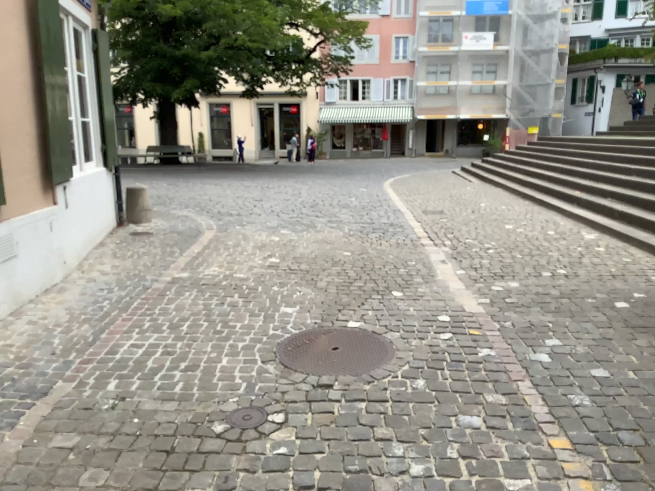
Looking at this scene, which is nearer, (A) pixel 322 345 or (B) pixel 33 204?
(A) pixel 322 345

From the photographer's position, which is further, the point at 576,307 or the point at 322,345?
the point at 576,307

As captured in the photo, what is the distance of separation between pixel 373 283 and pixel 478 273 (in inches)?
37.7

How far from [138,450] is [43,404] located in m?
0.68

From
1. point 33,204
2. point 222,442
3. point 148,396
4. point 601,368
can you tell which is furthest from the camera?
point 33,204

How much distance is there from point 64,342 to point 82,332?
0.15 m

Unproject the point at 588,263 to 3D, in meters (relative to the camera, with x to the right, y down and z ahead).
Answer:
(2.43, 0.16, 4.90)

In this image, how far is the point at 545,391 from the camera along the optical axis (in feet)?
8.79

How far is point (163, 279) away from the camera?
14.5ft

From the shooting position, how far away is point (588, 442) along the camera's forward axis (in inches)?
89.5

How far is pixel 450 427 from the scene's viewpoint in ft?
7.84

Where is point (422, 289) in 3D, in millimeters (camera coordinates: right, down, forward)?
(791, 342, 4234)

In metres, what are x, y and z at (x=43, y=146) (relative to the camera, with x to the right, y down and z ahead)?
(-2.17, -0.78, 4.17)

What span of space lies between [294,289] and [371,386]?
1.60 metres

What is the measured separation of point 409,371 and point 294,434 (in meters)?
0.84

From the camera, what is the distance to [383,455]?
2188mm

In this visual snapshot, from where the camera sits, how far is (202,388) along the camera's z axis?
2711 millimetres

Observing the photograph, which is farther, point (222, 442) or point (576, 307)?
point (576, 307)

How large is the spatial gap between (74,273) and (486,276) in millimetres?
3473

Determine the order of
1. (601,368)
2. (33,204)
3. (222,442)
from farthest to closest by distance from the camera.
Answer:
1. (33,204)
2. (601,368)
3. (222,442)

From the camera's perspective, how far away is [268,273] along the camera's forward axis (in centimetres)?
461

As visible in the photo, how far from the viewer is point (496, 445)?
2252 millimetres

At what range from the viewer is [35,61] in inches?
161
